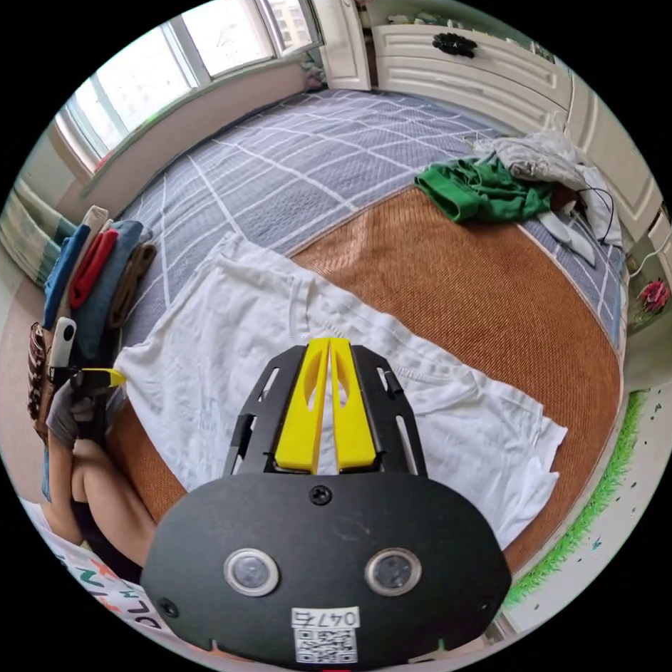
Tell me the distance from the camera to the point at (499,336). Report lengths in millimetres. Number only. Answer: 268
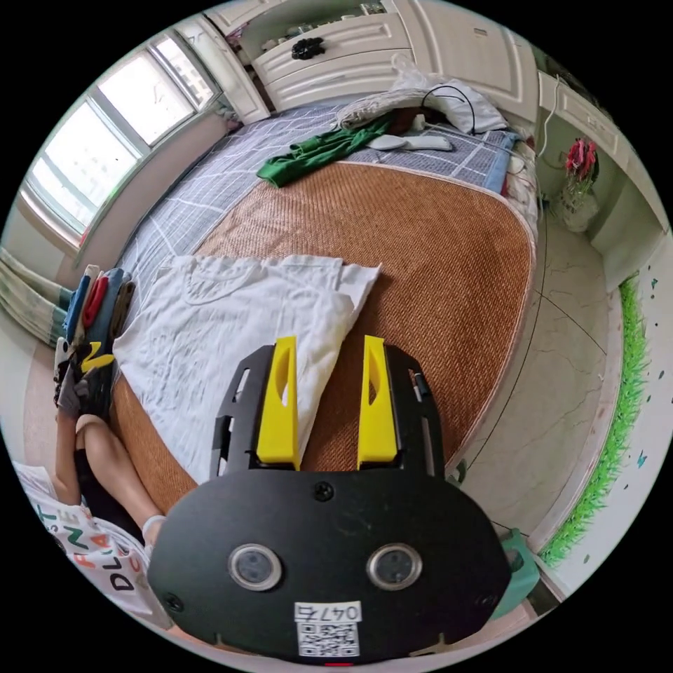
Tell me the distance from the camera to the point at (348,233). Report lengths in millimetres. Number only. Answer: 349
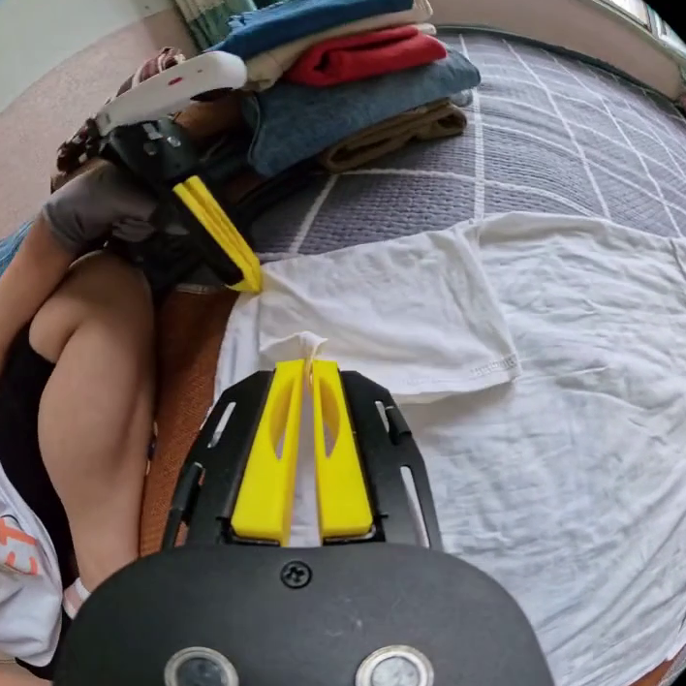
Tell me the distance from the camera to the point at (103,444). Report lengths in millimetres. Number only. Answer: 241
